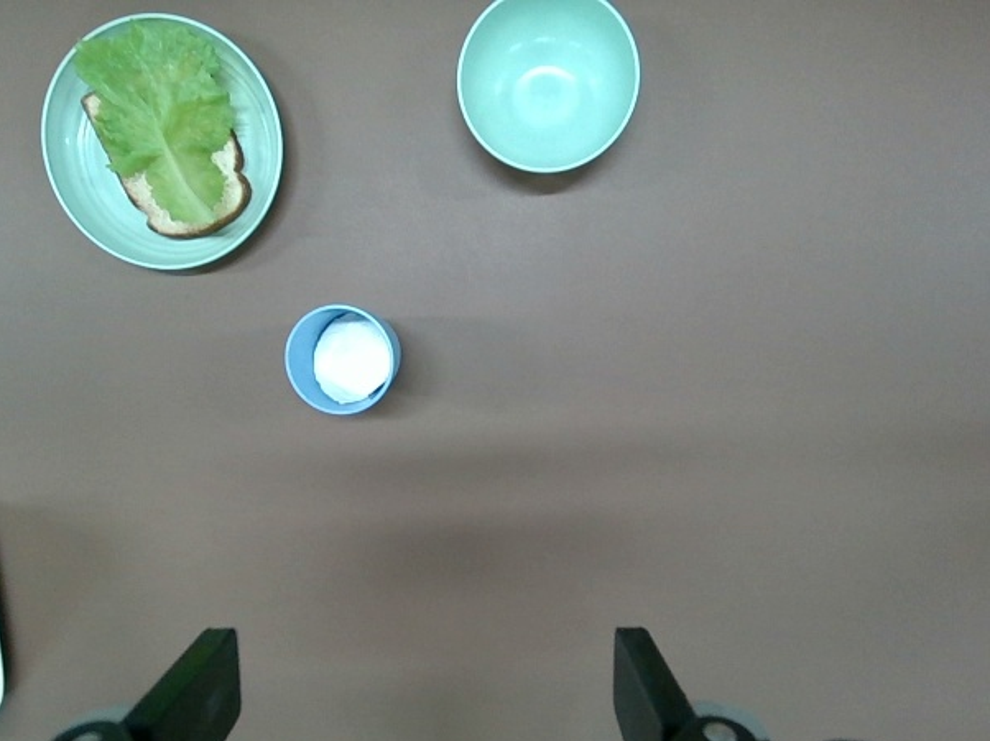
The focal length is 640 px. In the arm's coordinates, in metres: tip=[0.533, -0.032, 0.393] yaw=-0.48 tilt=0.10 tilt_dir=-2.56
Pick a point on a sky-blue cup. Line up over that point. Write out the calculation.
Sky-blue cup: pixel (305, 337)
Where the gripper would land: (479, 392)
Gap right in the picture ≈ -0.135 m
Gap up in the picture ≈ 0.055 m
Picture right, in the arm's axes = (cos(yaw), sin(yaw)) = (cos(-0.48), sin(-0.48)) = (0.887, -0.462)
Picture up, in the arm's axes = (-sin(yaw), cos(yaw)) = (0.462, 0.887)
Move = gap right · picture right + gap up · picture up = -0.135 · (0.887, -0.462) + 0.055 · (0.462, 0.887) = (-0.094, 0.111) m
Target = tip + move = (0.533, -0.032) + (-0.094, 0.111) = (0.439, 0.079) m
Length of the move = √((-0.094)² + 0.111²) = 0.145 m
Lined up before the move (within 0.02 m)? 0.145 ≥ 0.02, so no
